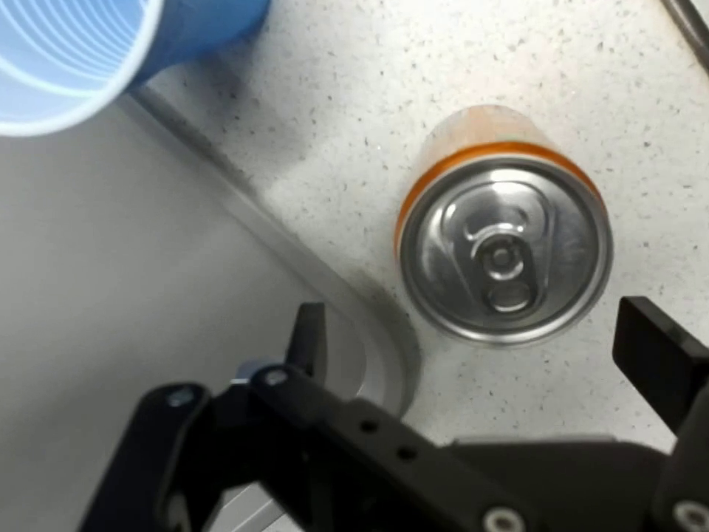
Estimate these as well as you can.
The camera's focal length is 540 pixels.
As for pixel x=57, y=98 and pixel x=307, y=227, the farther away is pixel x=307, y=227.
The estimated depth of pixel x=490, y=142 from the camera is 132 mm.
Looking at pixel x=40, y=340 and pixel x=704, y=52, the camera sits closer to pixel x=704, y=52.
